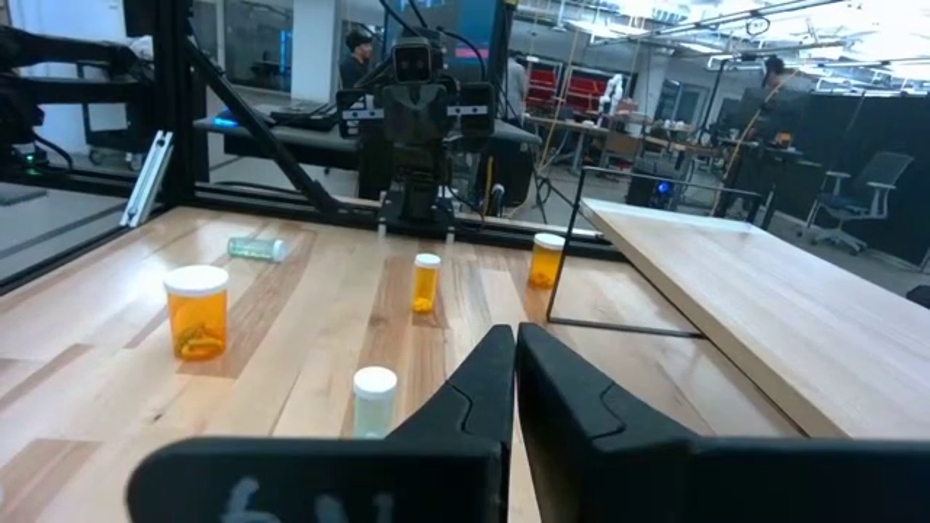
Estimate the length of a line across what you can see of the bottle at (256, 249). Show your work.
Physical size ≈ 7.2 cm
Endpoints: (228, 247), (284, 251)
Size in pixels = √((284 − 228)² + (251 − 247)²) = 56 px
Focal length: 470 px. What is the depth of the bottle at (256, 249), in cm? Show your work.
Distance = focal length × physical size ÷ size in pixels = 470 × 7.2 ÷ 56 = 60.4 cm
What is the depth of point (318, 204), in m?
0.729
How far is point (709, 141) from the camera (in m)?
4.454
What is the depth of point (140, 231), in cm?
59.6
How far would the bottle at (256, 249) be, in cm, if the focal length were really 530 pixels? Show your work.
Distance = focal length × physical size ÷ size in pixels = 530 × 7.2 ÷ 56 = 68.1 cm
